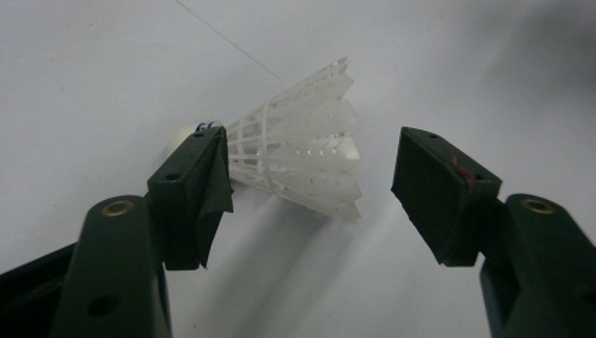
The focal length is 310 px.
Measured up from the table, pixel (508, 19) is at 0 millimeters.
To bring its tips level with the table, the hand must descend 41 millimeters.
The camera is 142 millimeters above the table.
